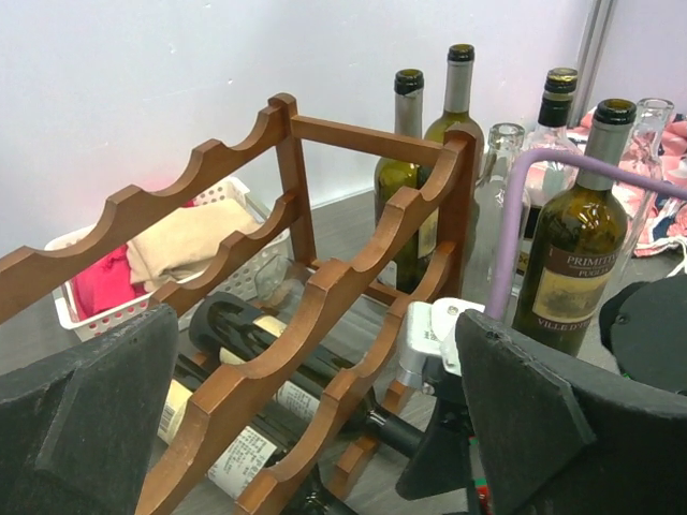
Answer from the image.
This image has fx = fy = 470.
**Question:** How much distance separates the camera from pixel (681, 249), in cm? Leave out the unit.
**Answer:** 64.9

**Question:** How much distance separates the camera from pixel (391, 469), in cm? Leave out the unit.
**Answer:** 44.6

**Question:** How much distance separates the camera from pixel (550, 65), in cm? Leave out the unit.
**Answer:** 92.6

